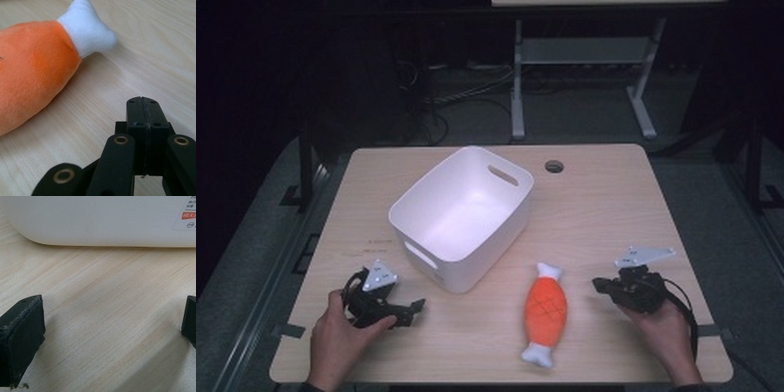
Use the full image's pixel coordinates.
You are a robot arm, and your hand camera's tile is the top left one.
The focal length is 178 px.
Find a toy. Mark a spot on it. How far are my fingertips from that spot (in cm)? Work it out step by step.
Where the fingertips would meet: pixel (136, 108), depth: about 11.2 cm
Toy: pixel (12, 77), depth: about 11.2 cm
Forward = object depth - fingertip depth = 11.2 - 11.2 = 0.0 cm
Right of the fingertips: about -8.0 cm
Down from the fingertips: about -2.0 cm
Total distance = sqrt(forward^2 + right^2 + down^2) = sqrt(0.0^2 + (-8.0)^2 + (-2.0)^2) = 8.2 cm
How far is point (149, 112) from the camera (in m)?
0.09
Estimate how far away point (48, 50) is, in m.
0.13
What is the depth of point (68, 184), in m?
0.05
